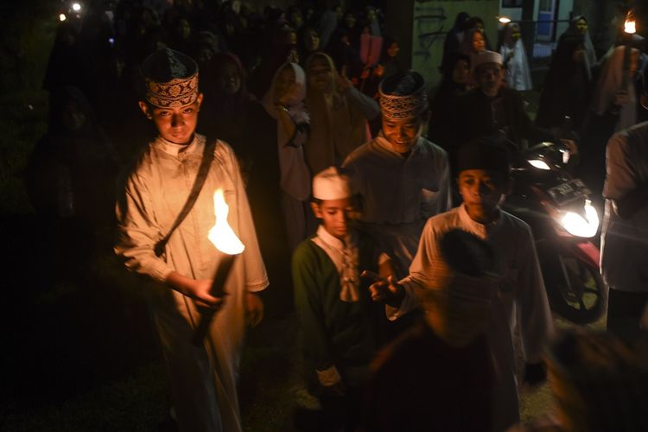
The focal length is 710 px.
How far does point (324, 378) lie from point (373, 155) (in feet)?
5.05

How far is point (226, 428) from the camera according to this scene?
13.0 ft

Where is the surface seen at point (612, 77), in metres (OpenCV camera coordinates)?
(3.44, -1.65, 8.49)

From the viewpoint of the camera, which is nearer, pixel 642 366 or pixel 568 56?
pixel 642 366

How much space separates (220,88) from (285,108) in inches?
58.0

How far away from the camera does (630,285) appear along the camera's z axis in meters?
4.21

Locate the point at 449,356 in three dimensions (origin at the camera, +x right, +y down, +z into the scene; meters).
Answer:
(0.49, 0.55, 2.79)

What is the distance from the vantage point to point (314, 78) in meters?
6.16

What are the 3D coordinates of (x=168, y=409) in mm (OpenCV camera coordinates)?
(-1064, 1325, 4883)

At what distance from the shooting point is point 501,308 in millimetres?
3422

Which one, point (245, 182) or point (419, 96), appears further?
point (245, 182)

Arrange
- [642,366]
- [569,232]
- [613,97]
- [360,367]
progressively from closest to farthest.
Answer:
[642,366] < [360,367] < [569,232] < [613,97]

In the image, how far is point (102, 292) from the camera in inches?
272

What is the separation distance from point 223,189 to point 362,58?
30.3ft

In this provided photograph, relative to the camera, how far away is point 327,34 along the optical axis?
666 inches

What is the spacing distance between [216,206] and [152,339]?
3.20 metres

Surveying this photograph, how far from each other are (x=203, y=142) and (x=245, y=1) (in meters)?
25.6

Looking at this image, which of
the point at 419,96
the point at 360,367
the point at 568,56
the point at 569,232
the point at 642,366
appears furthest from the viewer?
the point at 568,56

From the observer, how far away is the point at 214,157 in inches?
148

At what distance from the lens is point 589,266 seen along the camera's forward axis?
5629 mm

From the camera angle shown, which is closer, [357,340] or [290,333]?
[357,340]

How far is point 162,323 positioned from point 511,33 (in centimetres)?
996

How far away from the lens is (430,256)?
354cm
